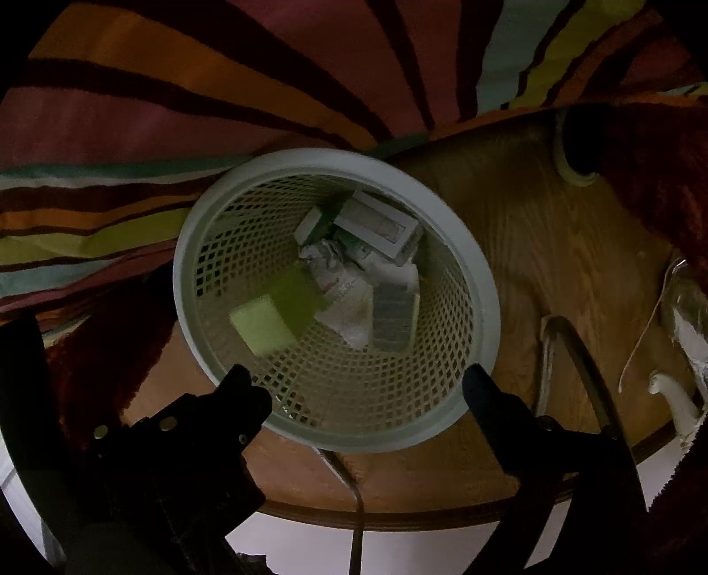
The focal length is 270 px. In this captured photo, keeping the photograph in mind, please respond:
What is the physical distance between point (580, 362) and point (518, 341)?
0.146 meters

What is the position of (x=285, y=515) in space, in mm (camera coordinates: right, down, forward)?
(-243, 749, 647)

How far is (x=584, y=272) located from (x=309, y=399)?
0.433m

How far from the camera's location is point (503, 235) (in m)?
0.339

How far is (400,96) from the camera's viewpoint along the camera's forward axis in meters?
0.112

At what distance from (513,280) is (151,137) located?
0.422 metres

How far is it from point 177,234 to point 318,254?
0.526ft

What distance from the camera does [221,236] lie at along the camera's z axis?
0.197 m

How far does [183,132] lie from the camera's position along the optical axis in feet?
0.252

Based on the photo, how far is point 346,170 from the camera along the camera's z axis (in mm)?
135

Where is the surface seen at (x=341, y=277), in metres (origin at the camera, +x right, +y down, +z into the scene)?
(-0.019, -0.014, 0.305)

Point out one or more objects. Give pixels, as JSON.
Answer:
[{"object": "green box", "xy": [275, 319]}, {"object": "white carton", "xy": [376, 224]}, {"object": "white cable", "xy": [646, 330]}]

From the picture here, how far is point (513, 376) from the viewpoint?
39.1 centimetres

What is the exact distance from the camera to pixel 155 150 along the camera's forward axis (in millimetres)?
76

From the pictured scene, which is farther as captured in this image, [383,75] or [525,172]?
[525,172]

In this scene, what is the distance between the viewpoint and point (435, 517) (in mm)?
532

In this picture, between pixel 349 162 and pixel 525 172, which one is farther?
pixel 525 172

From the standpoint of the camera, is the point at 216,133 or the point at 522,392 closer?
the point at 216,133
